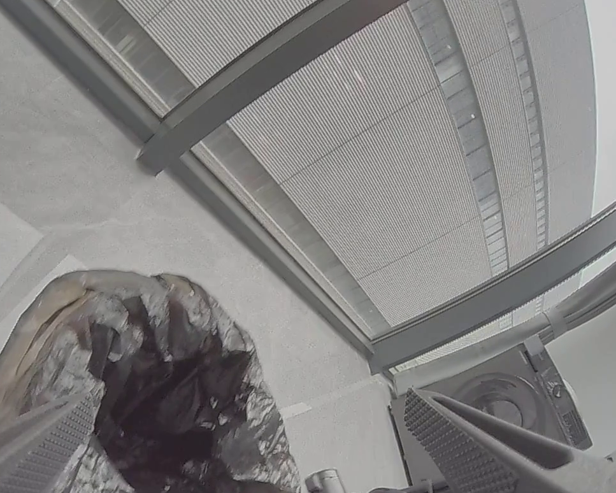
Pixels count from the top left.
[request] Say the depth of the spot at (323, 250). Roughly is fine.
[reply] The spot at (323, 250) sits about 121 cm away.
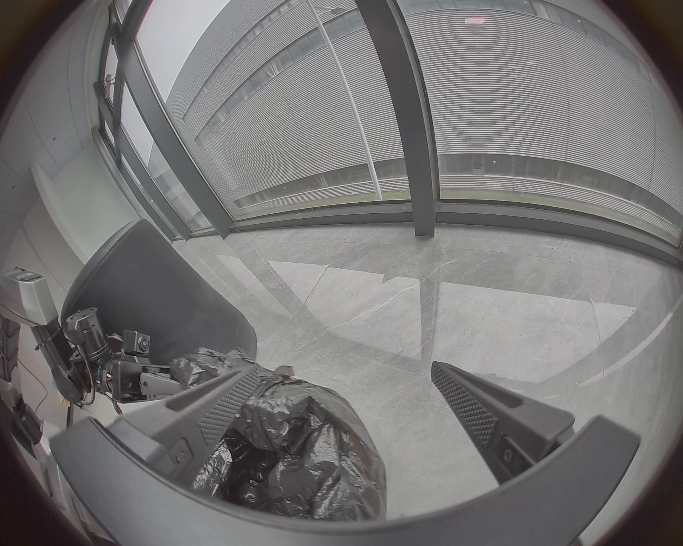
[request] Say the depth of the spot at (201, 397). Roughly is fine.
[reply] The spot at (201, 397) sits about 5 cm away.
